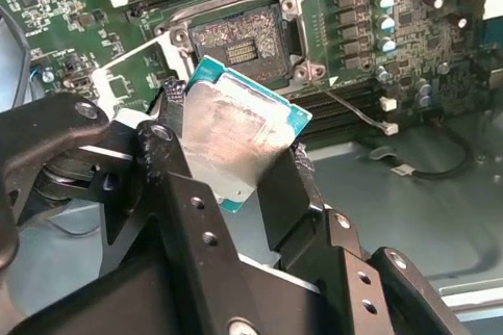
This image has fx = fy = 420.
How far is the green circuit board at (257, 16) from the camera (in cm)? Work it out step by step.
Real size ≈ 27.7 cm
Endpoints: (16, 16), (450, 16)
Size in pixels = 450 - 16 = 434 px
Depth = focal length * real size / size in pixels = 420 * 27.7 / 434 = 26.8 cm
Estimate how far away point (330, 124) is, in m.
0.304
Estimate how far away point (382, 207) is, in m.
0.259
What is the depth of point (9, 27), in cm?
26.8
